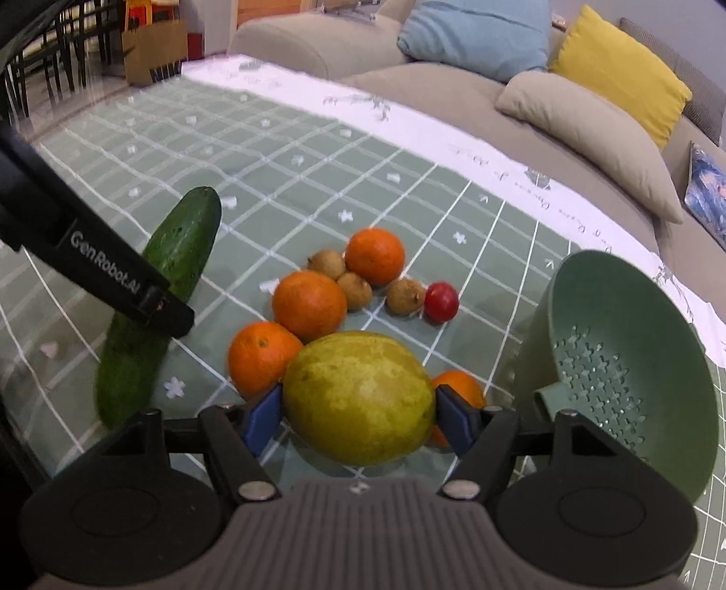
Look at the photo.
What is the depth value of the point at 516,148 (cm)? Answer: Approx. 50.6cm
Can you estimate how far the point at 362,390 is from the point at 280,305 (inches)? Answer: Approx. 4.0in
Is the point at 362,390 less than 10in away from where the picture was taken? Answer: Yes
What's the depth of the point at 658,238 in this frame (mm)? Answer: Approx. 518mm
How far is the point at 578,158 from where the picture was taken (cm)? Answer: Approx. 54.3cm
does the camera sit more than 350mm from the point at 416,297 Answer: No
